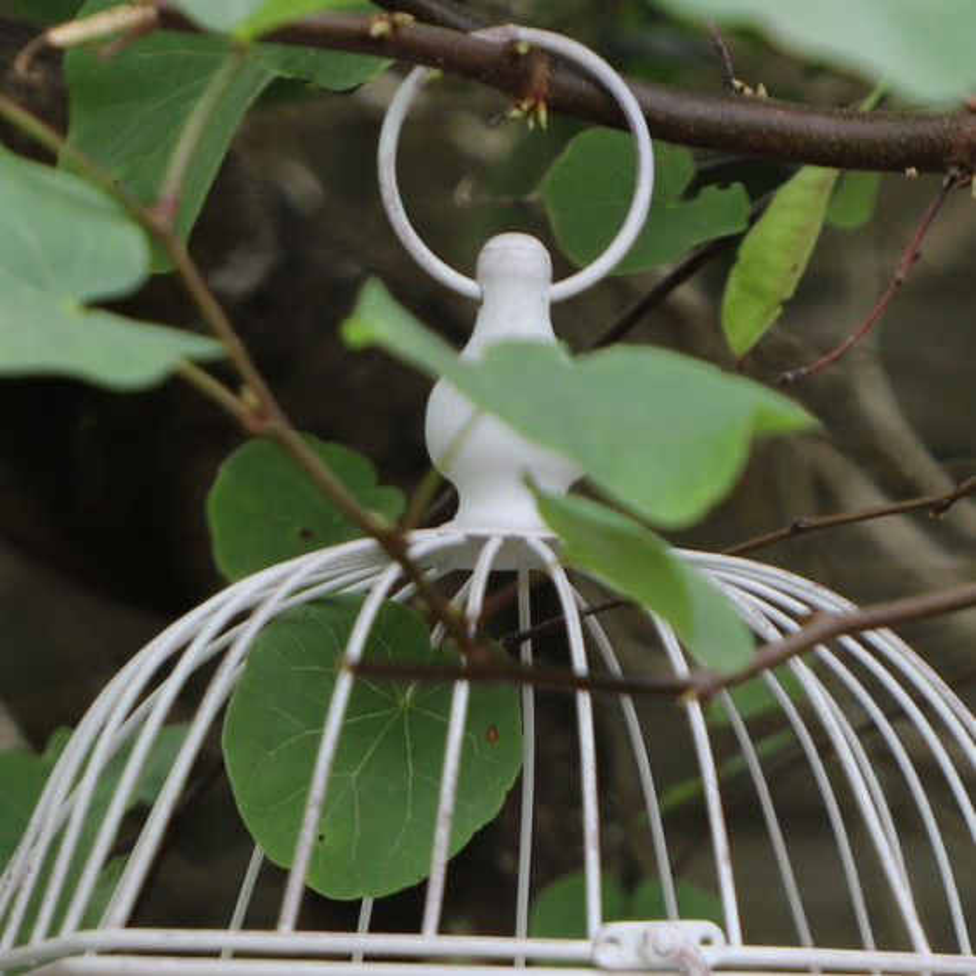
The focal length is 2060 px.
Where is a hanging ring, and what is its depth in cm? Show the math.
Position in the image: (635, 129)
Edge pixels: (382, 195), (649, 143)
Apparent size = √((649 − 382)² + (195 − 143)²) = 272 px
True size ≈ 5.6 cm
Distance = focal length × true size / apparent size = 2060 × 5.6 / 272 = 42.4 cm
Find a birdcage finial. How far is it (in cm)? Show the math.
Position in the image: (482, 435)
Edge pixels: (489, 529), (514, 234)
Apparent size = √((514 − 489)² + (529 − 234)²) = 296 px
True size ≈ 5.8 cm
Distance = focal length × true size / apparent size = 2060 × 5.8 / 296 = 40.4 cm
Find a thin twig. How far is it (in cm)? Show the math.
Position in the image: (891, 285)
Edge pixels: (786, 385), (968, 170)
Apparent size = √((968 − 786)² + (385 − 170)²) = 282 px
True size ≈ 6.4 cm
Distance = focal length × true size / apparent size = 2060 × 6.4 / 282 = 46.8 cm
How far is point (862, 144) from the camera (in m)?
0.46
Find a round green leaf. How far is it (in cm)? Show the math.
Position in the image: (366, 751)
Edge pixels: (248, 657), (470, 834)
Apparent size = √((470 − 248)² + (834 − 657)²) = 284 px
True size ≈ 5.7 cm
Distance = focal length × true size / apparent size = 2060 × 5.7 / 284 = 41.3 cm
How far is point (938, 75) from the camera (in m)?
0.27
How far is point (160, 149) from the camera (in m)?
0.46
